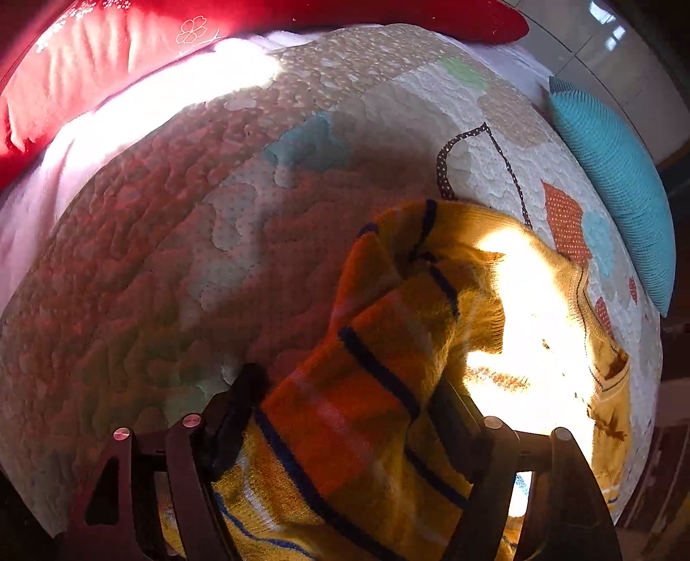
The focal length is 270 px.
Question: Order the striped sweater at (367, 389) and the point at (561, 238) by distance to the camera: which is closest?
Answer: The striped sweater at (367, 389)

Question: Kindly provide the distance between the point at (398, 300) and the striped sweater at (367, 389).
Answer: 0.028 meters

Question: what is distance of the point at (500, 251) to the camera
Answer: 0.126 meters

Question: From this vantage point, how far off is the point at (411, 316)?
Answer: 0.077 meters

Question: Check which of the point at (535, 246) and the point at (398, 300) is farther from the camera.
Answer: The point at (535, 246)

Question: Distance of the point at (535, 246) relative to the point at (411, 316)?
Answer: 0.122 meters

